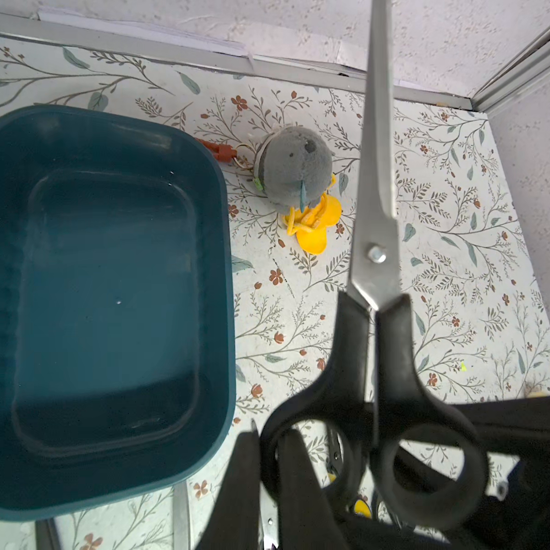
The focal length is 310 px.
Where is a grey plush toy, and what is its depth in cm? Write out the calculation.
Position in the image: (293, 163)
Edge pixels: (263, 189), (327, 148)
Size in the image = √((327 - 263)² + (189 - 148)²) = 76 px
Actual size ≈ 7.2 cm
Distance = focal length × actual size / size in the image = 310 × 7.2 / 76 = 29.4 cm
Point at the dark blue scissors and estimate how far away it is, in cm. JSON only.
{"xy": [403, 413], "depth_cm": 8.9}
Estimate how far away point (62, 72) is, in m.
0.28
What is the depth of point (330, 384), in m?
0.09
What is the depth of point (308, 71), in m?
0.39
